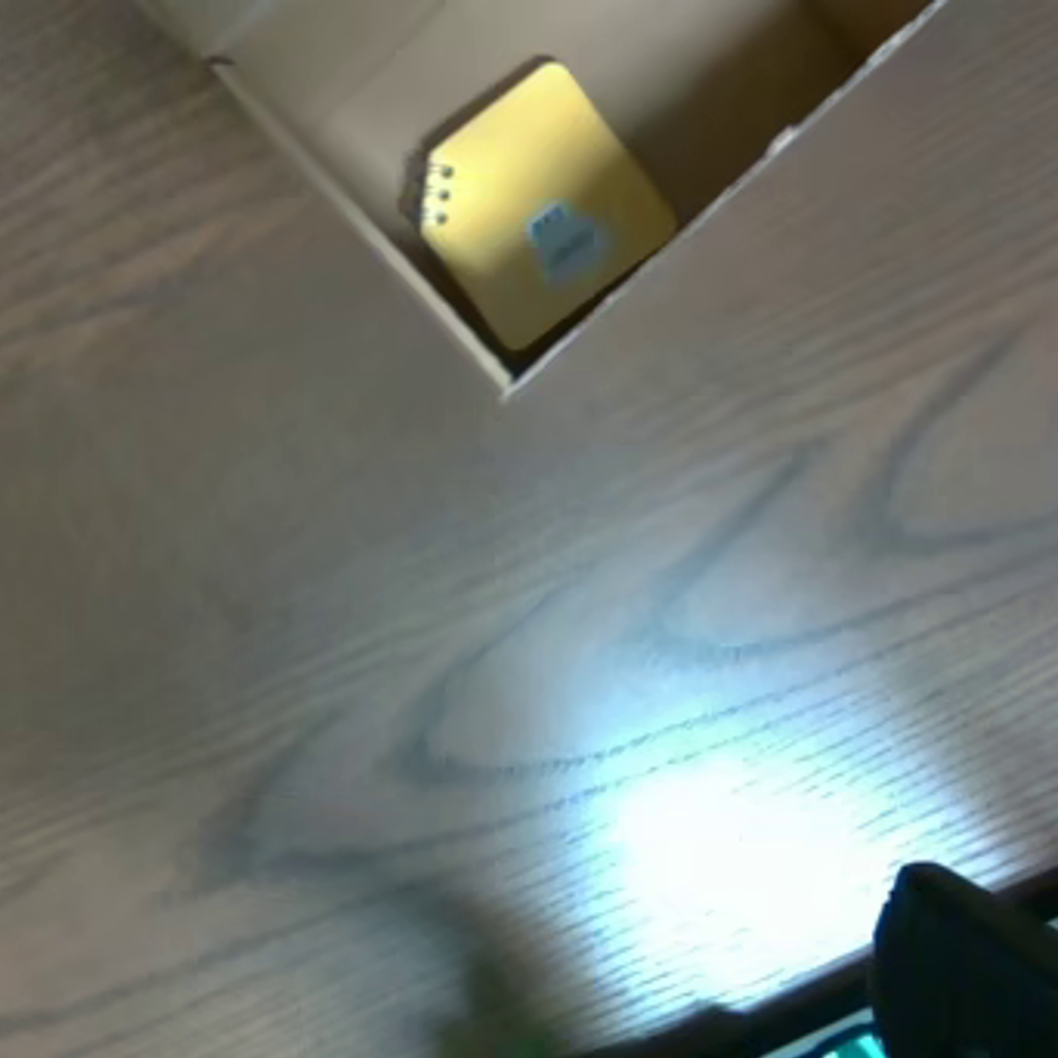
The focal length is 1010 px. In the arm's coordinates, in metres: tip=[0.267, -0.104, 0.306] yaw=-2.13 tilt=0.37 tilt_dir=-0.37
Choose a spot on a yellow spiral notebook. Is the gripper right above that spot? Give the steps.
Yellow spiral notebook: pixel (542, 215)
Going straight down, the gripper lands at: (457, 571)
Offset right in the picture ≈ 0.030 m
Offset up in the picture ≈ 0.138 m
Picture right, in the arm's axes = (cos(yaw), sin(yaw)) = (cos(-2.13), sin(-2.13)) = (-0.531, -0.848)
Picture up, in the arm's axes = (-sin(yaw), cos(yaw)) = (0.848, -0.531)
Move = offset right × picture right + offset up × picture up = 0.030 × (-0.531, -0.848) + 0.138 × (0.848, -0.531) = (0.101, -0.099) m
Target = tip + move = (0.267, -0.104) + (0.101, -0.099) = (0.368, -0.203) m
Distance to move = √(0.101² + (-0.099)²) = 0.141 m
Lined up (within 0.02 m)? 0.141 ≥ 0.02, so no
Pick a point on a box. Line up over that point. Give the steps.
Box: pixel (351, 75)
Going straight down, the gripper lands at: (457, 571)
Offset right in the picture ≈ -0.045 m
Offset up in the picture ≈ 0.194 m
Picture right, in the arm's axes = (cos(yaw), sin(yaw)) = (cos(-2.13), sin(-2.13)) = (-0.531, -0.848)
Picture up, in the arm's axes = (-sin(yaw), cos(yaw)) = (0.848, -0.531)
Move = offset right × picture right + offset up × picture up = -0.045 × (-0.531, -0.848) + 0.194 × (0.848, -0.531) = (0.188, -0.065) m
Target = tip + move = (0.267, -0.104) + (0.188, -0.065) = (0.455, -0.169) m
Distance to move = √(0.188² + (-0.065)²) = 0.199 m
Lined up to begin with (within 0.02 m)? 0.199 ≥ 0.02, so no
